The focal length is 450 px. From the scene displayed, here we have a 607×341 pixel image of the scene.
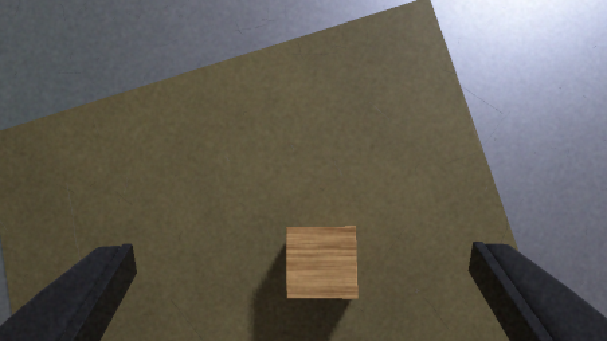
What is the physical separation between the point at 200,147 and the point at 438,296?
0.469 feet

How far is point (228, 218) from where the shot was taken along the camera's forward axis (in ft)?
0.779

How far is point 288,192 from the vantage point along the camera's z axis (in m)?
0.236

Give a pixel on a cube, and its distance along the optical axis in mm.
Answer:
[321, 262], 199 mm

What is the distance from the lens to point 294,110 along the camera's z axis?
0.794 feet

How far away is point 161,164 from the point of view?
0.245 meters

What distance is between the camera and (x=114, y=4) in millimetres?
265

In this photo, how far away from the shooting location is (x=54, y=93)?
0.855 ft

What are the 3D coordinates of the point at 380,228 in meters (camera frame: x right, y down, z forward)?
(0.038, 0.029, 0.229)

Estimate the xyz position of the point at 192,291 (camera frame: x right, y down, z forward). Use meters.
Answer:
(-0.058, 0.063, 0.234)

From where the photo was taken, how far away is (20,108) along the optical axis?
262 mm

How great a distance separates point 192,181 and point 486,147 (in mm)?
153

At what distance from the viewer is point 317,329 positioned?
226mm
